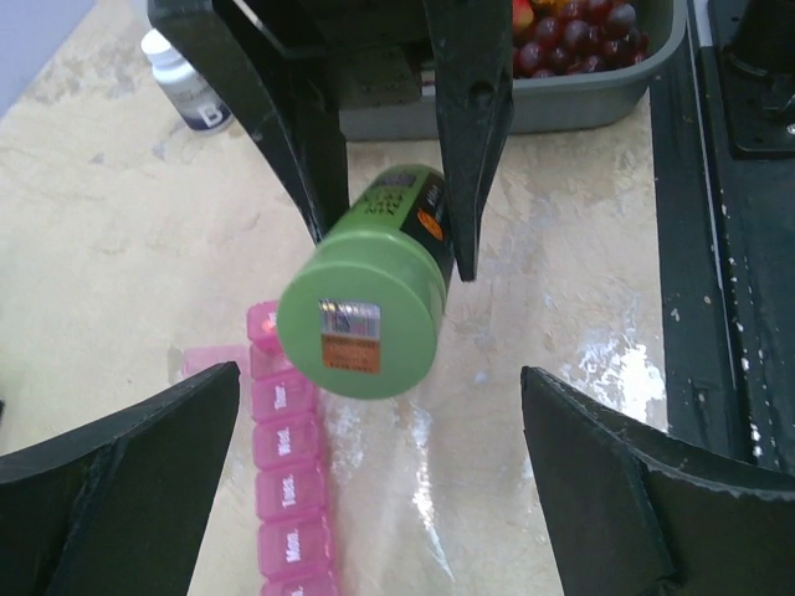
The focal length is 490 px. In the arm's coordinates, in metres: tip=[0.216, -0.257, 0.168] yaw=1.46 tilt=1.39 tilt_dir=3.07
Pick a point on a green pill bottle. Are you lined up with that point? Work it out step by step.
Green pill bottle: pixel (360, 313)
Going straight down, the gripper lands at: (378, 382)
Gap right in the image ≈ -0.001 m
Gap up in the image ≈ 0.014 m
Image right, in the arm's axes = (cos(yaw), sin(yaw)) = (cos(1.46), sin(1.46)) = (0.111, 0.994)
Image up, in the arm's axes = (-sin(yaw), cos(yaw)) = (-0.994, 0.111)
Move = gap right * image right + gap up * image up = -0.001 * (0.111, 0.994) + 0.014 * (-0.994, 0.111) = (-0.014, 0.001) m
New position = tip + move = (0.216, -0.257) + (-0.014, 0.001) = (0.202, -0.256) m
Distance to move = sqrt((-0.014)^2 + 0.001^2) = 0.014 m
Lined up (within 0.02 m)? 0.014 < 0.02, so yes
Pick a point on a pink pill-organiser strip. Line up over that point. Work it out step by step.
Pink pill-organiser strip: pixel (296, 540)
Going straight down, the gripper lands at: (378, 382)
Gap right in the image ≈ -0.080 m
Gap up in the image ≈ -0.031 m
Image right, in the arm's axes = (cos(yaw), sin(yaw)) = (cos(1.46), sin(1.46)) = (0.111, 0.994)
Image up, in the arm's axes = (-sin(yaw), cos(yaw)) = (-0.994, 0.111)
Move = gap right * image right + gap up * image up = -0.080 * (0.111, 0.994) + (-0.031) * (-0.994, 0.111) = (0.022, -0.083) m
New position = tip + move = (0.216, -0.257) + (0.022, -0.083) = (0.238, -0.340) m
Distance to move = sqrt(0.022^2 + (-0.083)^2) = 0.086 m
Already lined up (within 0.02 m)? 0.086 >= 0.02, so no
